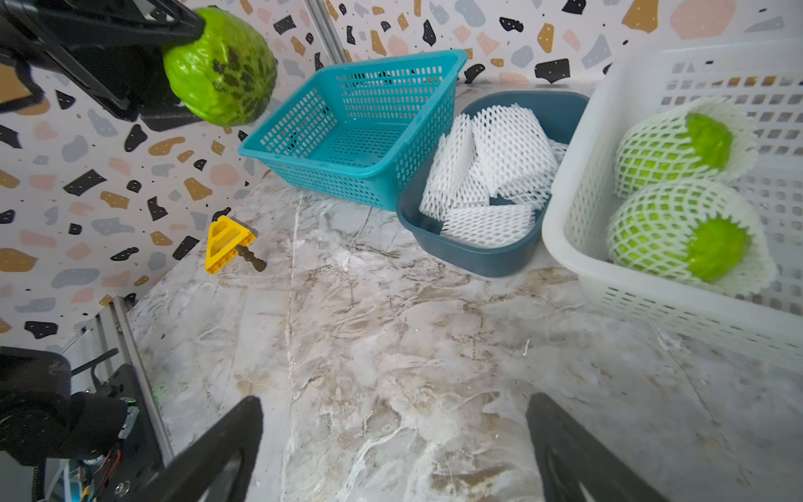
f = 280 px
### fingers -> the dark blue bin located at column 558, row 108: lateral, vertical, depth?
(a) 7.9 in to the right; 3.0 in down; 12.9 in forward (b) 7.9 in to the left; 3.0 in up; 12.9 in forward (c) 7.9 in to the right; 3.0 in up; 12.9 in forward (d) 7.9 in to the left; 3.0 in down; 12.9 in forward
c

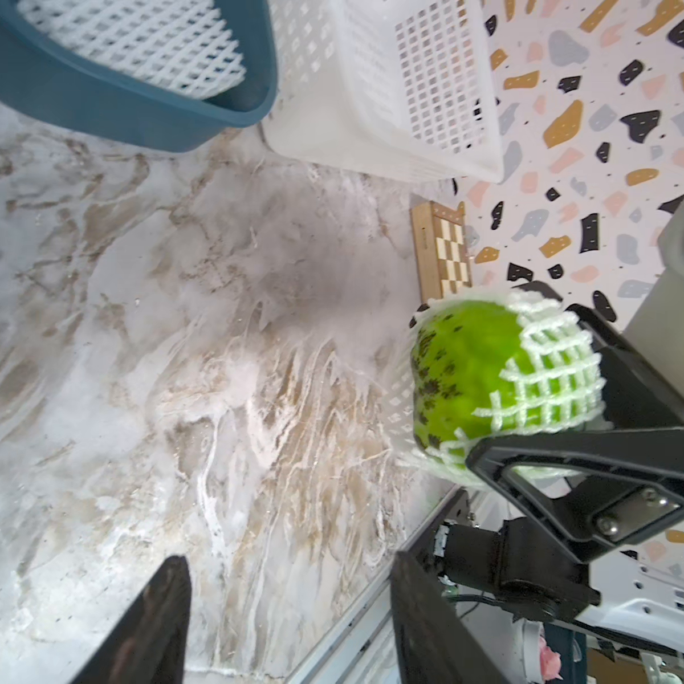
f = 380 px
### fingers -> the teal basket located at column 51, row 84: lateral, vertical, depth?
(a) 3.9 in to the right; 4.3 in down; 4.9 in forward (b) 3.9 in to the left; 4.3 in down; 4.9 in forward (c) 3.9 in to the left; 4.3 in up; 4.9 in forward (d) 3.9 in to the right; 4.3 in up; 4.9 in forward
c

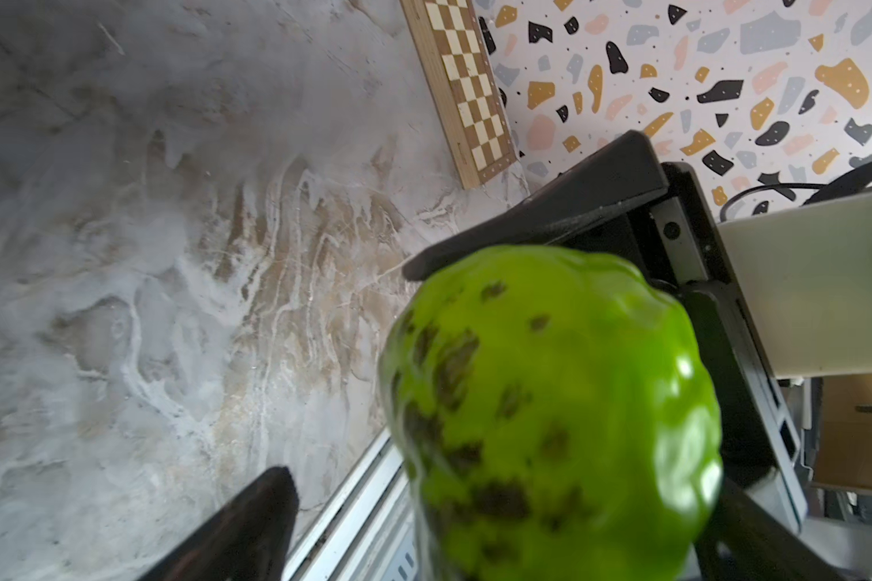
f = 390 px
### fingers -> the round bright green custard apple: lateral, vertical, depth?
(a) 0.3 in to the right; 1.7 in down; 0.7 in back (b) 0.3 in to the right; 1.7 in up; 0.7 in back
b

